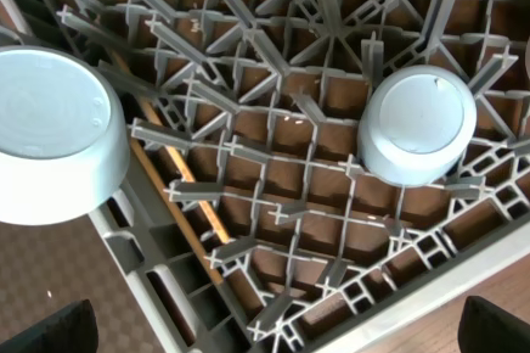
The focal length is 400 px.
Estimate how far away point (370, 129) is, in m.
0.22
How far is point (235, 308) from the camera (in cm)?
33.1
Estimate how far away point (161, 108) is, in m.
0.35
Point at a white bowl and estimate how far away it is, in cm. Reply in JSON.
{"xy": [29, 152], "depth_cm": 22.1}
